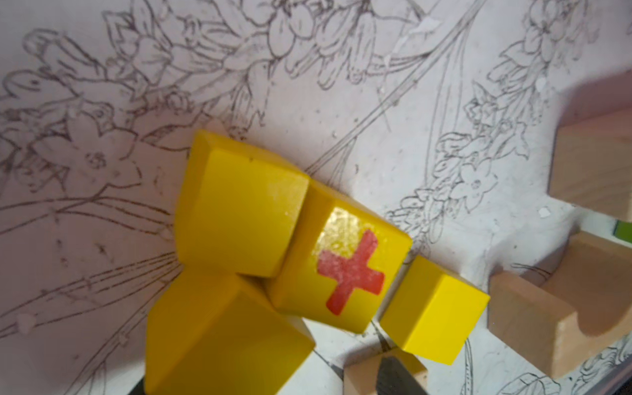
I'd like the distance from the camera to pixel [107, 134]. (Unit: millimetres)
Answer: 78 millimetres
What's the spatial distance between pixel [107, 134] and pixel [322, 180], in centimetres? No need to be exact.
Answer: 6 centimetres
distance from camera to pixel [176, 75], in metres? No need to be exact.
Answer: 0.08 metres
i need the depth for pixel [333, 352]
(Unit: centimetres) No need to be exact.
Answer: 13 centimetres
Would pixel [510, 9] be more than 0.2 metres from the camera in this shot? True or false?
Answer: false
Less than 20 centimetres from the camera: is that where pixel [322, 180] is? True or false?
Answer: true
